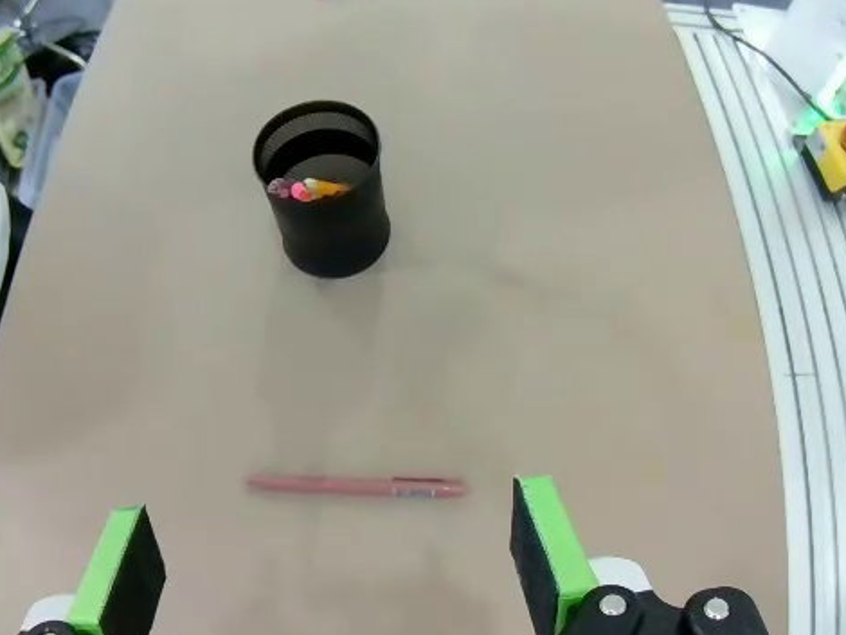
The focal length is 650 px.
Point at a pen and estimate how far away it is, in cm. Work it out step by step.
Pixel: (357, 486)
Edge pixels: (249, 485), (465, 488)
Span in the image = √((465 - 249)² + (488 - 485)²) = 216 px
True span ≈ 14.1 cm
Depth = focal length × true span / span in the image = 650 × 14.1 / 216 = 42.4 cm
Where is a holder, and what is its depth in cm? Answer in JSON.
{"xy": [323, 195], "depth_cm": 38.4}
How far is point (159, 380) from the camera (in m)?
0.466
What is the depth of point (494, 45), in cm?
55.2
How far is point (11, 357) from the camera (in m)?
0.493
